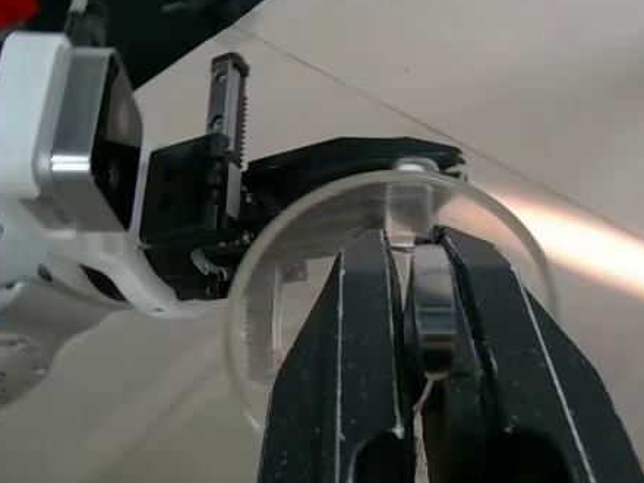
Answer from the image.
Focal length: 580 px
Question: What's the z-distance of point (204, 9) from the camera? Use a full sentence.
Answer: Measured from the camera, point (204, 9) is 86.5 centimetres away.

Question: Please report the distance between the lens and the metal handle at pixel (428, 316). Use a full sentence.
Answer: The distance from the camera to the metal handle at pixel (428, 316) is 6.6 centimetres.

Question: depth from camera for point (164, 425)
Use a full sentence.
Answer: The camera sees point (164, 425) at a depth of 29.8 centimetres.

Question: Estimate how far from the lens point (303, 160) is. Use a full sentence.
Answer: The picture puts point (303, 160) at a depth of 18.6 centimetres.

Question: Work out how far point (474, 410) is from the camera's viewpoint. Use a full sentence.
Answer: Point (474, 410) sits 6.1 centimetres from the camera.

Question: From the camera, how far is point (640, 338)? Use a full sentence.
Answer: The camera is separated from point (640, 338) by 22.3 centimetres.

